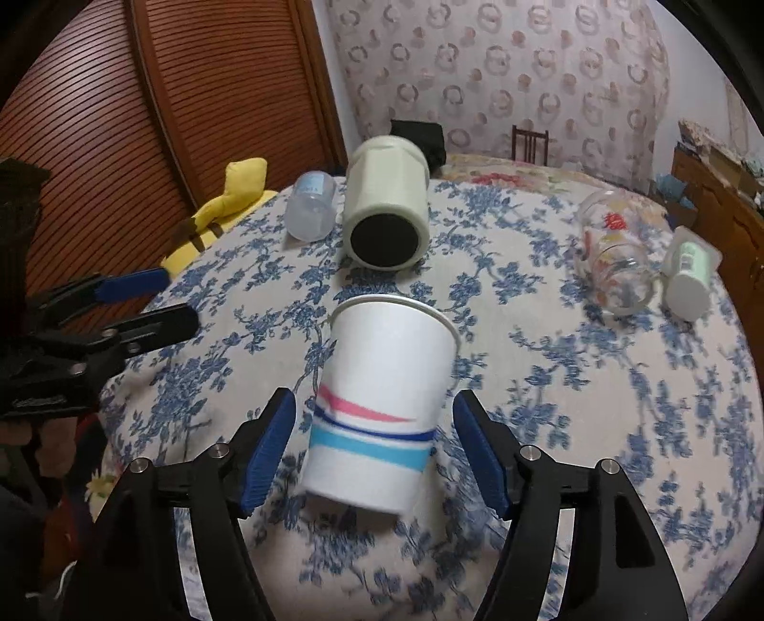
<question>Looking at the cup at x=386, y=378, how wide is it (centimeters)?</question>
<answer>5.1 cm</answer>
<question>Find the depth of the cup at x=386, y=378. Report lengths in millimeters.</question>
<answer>111 mm</answer>
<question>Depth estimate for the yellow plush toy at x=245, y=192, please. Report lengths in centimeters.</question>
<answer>61.0 cm</answer>
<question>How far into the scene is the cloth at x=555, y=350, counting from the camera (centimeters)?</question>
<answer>16.7 cm</answer>
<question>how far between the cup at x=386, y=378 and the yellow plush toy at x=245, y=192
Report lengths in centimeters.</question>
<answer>67.0 cm</answer>
